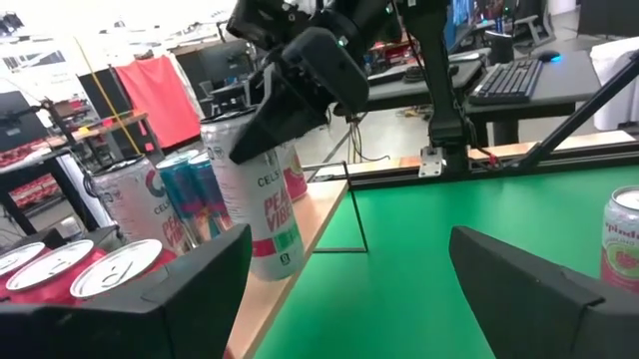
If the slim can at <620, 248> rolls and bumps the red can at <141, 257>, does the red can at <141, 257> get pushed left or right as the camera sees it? left
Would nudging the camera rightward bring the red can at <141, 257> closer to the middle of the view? no
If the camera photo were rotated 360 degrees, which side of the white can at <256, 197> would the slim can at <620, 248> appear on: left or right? right
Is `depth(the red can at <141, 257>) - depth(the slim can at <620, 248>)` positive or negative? negative
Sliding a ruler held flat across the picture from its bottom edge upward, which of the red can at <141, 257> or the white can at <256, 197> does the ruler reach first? the red can
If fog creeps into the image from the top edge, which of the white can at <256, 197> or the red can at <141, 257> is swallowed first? the white can
